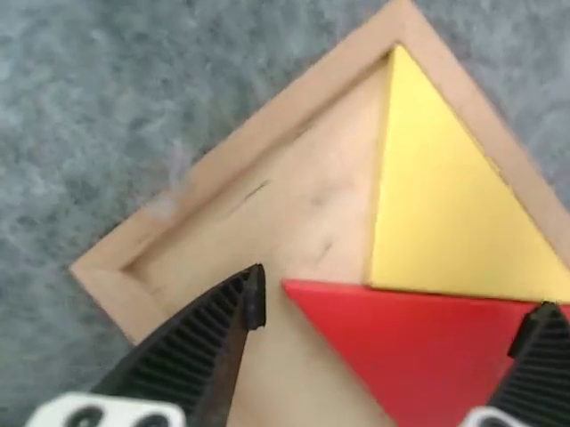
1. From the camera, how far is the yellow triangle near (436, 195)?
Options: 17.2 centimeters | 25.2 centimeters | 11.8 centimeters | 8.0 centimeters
11.8 centimeters
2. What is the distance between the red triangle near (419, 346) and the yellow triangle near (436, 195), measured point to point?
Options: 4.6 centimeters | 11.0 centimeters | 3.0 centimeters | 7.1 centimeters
4.6 centimeters
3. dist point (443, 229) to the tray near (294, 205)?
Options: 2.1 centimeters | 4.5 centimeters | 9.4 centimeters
4.5 centimeters
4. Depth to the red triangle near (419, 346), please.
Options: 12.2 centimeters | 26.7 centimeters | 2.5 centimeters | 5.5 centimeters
12.2 centimeters
